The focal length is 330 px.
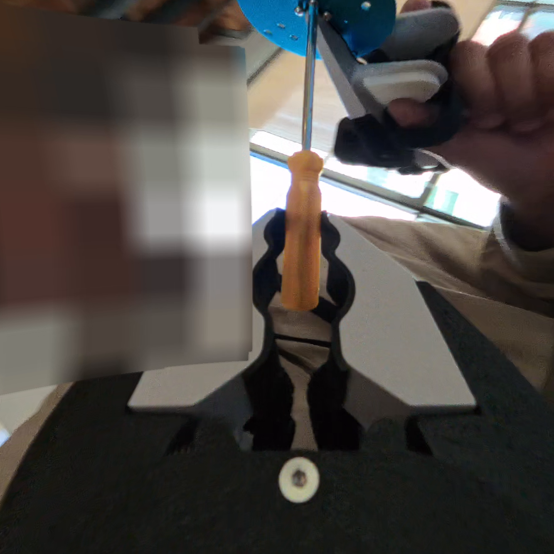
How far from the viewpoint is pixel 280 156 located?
2389 millimetres

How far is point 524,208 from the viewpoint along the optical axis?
0.233 m

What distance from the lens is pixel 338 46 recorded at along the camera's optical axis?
0.539 feet

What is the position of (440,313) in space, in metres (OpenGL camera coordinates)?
(0.041, -0.009, -0.081)

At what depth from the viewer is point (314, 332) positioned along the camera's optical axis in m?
0.289

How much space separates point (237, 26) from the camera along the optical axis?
2.743 meters

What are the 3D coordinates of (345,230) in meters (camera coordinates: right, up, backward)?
(0.025, 0.017, -0.114)

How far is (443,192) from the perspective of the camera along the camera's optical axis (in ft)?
6.654

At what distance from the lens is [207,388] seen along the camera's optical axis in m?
0.070

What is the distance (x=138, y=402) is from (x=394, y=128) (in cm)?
19.6

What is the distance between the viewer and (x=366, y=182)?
2.152m

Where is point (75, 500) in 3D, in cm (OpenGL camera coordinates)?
(-3.0, -3.3, -5.7)

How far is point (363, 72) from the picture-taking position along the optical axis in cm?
17.2
